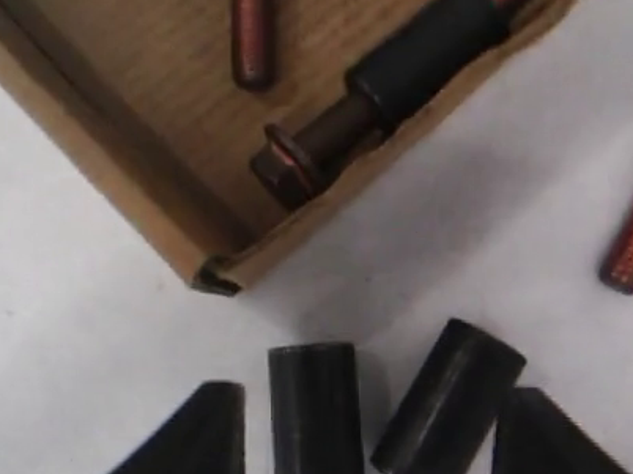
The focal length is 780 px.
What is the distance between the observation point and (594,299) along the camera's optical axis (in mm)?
166

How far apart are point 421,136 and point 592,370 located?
0.203 ft

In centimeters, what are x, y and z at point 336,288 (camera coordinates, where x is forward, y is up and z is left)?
(16.9, -1.1, -0.4)

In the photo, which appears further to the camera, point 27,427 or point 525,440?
point 27,427

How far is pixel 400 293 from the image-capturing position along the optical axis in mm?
168

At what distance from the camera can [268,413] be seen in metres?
0.165

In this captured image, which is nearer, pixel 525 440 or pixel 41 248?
pixel 525 440

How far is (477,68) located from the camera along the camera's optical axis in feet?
0.456

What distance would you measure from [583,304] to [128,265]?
9.9 cm

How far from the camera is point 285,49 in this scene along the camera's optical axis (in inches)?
7.05

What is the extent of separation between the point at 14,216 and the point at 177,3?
0.060 m

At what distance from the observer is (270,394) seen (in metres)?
0.157

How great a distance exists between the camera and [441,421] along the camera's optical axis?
148mm

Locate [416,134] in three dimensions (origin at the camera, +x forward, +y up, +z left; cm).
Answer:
(14.7, 2.0, -1.9)

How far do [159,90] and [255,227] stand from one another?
0.039 metres

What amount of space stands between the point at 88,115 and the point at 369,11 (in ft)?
0.230

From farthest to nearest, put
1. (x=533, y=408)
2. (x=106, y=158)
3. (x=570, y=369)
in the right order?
(x=570, y=369), (x=106, y=158), (x=533, y=408)

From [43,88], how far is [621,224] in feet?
0.395

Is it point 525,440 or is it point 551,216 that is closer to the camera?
point 525,440

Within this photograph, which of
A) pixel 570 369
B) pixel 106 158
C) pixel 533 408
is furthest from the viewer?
pixel 570 369

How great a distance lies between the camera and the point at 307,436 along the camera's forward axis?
0.149m

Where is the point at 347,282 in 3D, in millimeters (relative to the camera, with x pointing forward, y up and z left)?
(169, -10, -7)

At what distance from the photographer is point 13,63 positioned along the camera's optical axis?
14.0 centimetres
